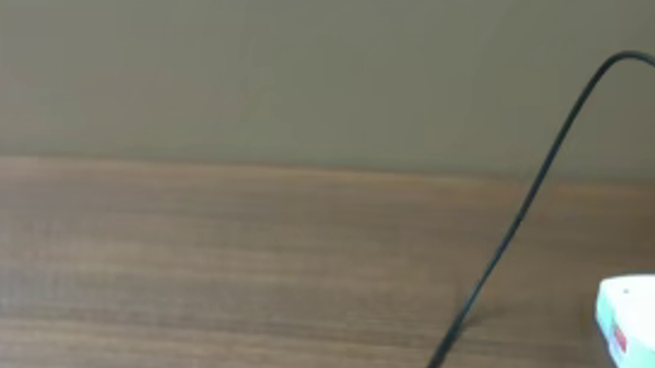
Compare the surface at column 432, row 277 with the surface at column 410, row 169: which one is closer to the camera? The surface at column 432, row 277
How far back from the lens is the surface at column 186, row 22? 63.6 cm
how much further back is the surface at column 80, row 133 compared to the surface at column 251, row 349 26.2 cm
